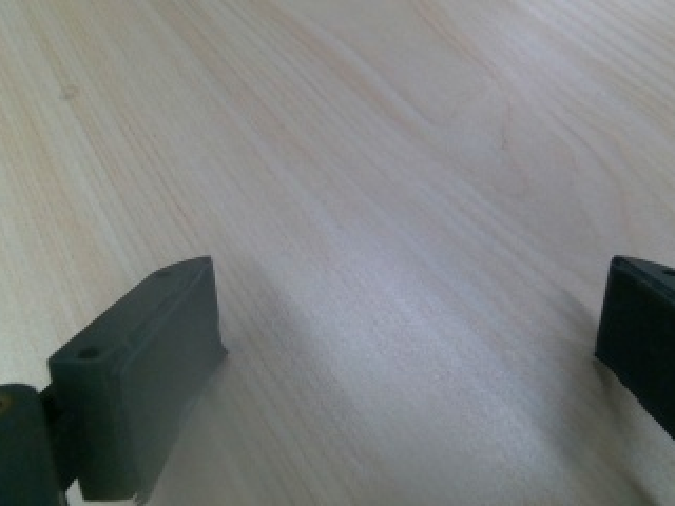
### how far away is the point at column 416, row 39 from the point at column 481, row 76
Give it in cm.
3 cm

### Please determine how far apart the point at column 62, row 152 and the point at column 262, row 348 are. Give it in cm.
8 cm

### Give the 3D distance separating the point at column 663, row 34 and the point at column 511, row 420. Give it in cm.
14 cm

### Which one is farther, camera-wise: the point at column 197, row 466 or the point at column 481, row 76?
The point at column 481, row 76

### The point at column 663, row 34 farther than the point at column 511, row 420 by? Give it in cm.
5 cm

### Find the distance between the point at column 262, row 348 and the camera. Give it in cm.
10 cm

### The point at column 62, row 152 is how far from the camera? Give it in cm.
13 cm

